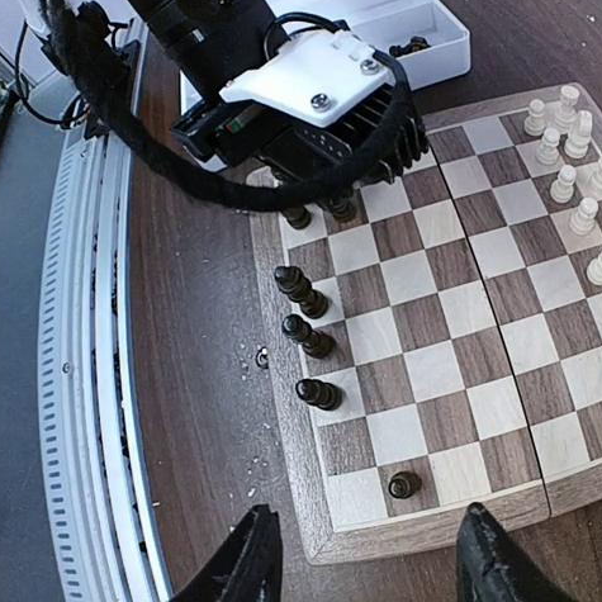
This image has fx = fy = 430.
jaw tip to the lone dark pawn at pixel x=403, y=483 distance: 12.4 cm.
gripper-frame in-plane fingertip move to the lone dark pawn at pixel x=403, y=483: Right: 2.0 cm / down: 8.5 cm.
